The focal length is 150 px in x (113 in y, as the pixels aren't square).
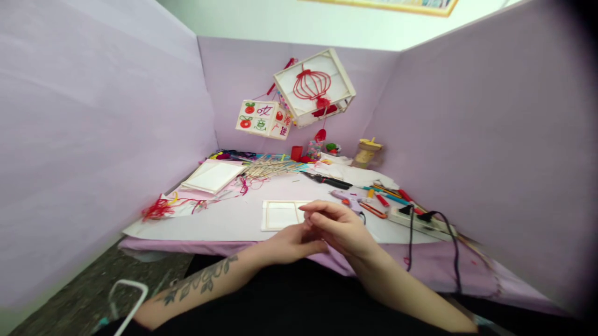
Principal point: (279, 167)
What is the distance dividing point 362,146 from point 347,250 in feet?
1.864

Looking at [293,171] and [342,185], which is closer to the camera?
[342,185]

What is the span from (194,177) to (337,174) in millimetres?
556

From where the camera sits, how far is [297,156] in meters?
0.743

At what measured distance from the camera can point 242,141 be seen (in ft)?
2.693

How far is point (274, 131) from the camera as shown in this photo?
1.815ft

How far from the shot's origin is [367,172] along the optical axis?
24.21 inches

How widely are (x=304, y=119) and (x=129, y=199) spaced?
0.663 m

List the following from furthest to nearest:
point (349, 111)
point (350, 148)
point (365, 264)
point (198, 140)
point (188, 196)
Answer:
1. point (350, 148)
2. point (349, 111)
3. point (198, 140)
4. point (188, 196)
5. point (365, 264)

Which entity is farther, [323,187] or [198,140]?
[198,140]

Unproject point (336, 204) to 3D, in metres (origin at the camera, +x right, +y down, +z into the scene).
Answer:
(0.089, 0.076, 0.230)

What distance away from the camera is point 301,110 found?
0.475 m

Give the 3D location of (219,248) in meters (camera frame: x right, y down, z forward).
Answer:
(-0.131, 0.231, 0.318)

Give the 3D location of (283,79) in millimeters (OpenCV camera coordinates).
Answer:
(12, -380, 470)

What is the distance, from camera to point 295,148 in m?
0.735

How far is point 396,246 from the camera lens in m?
0.347

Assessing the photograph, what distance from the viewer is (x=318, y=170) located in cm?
66.8

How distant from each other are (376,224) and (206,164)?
0.629 metres

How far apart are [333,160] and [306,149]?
0.521ft

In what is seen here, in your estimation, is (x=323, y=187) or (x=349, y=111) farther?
(x=349, y=111)

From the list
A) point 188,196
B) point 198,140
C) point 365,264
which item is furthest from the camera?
point 198,140

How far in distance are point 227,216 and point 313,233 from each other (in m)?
0.230

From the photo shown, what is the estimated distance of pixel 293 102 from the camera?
47.6 centimetres
